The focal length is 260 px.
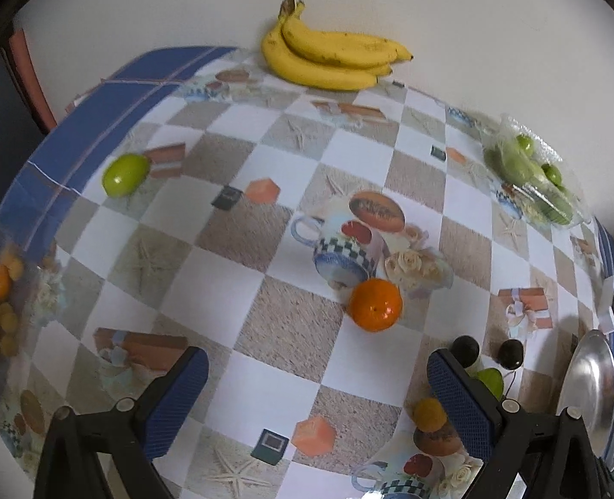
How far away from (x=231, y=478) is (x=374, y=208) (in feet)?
0.832

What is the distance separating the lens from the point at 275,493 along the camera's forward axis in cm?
12.6

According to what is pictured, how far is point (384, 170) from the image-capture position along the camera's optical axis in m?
0.255

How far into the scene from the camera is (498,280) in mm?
215

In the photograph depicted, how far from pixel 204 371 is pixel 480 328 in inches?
8.82

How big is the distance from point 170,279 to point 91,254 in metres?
0.101

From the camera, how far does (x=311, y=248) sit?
211 millimetres

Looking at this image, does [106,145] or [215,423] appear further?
[106,145]

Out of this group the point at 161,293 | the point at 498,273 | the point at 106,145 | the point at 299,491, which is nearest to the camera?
the point at 299,491

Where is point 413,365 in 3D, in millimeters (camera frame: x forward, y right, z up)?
(177, 83, -89)

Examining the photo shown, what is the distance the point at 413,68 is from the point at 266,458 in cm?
52.2

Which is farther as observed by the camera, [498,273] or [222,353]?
[498,273]

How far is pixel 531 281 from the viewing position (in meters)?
0.220

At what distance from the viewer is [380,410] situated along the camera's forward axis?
16.1 centimetres

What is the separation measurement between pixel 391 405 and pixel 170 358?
0.552 ft

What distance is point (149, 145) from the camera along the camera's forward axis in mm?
251

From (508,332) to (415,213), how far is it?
153 millimetres

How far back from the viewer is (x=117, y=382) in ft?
0.484

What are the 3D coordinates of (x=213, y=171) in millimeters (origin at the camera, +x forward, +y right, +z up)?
(237, -91, 77)

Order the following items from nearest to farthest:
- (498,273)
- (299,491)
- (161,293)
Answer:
(299,491)
(161,293)
(498,273)

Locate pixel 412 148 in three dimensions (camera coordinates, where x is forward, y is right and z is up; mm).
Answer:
(277, 123, 122)

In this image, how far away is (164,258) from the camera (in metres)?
0.197

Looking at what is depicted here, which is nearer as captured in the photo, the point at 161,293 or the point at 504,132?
the point at 161,293
